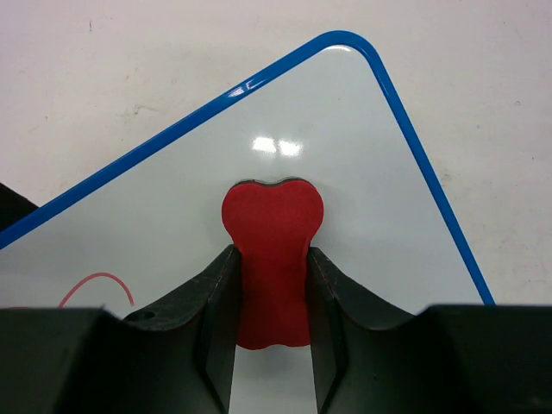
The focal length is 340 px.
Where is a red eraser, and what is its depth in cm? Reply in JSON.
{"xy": [272, 220], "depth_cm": 12.7}
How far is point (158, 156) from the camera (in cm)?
13.6
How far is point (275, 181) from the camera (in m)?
0.139
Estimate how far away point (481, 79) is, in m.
0.280
